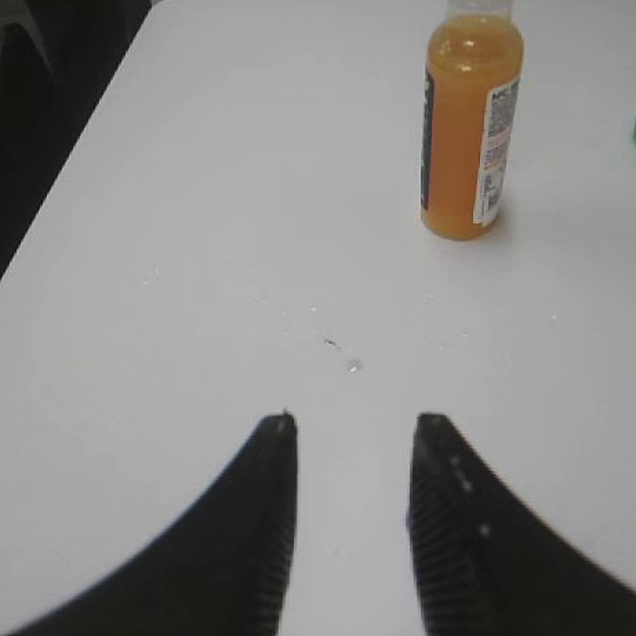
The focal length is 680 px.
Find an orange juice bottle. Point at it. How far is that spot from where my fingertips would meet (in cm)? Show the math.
Where the fingertips would meet: at (351, 467), depth ≈ 12.0 cm
Orange juice bottle: at (475, 50), depth ≈ 34.3 cm
Forward = object depth - fingertip depth = 34.3 - 12.0 = 22.3 cm
Right of the fingertips ≈ 6.6 cm
Down from the fingertips ≈ -15.1 cm
Straight-line distance = √(forward² + right² + down²) = √(22.3² + 6.6² + (-15.1)²) = 27.7 cm
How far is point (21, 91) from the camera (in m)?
0.716
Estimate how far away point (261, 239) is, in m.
0.466
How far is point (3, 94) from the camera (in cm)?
68.8
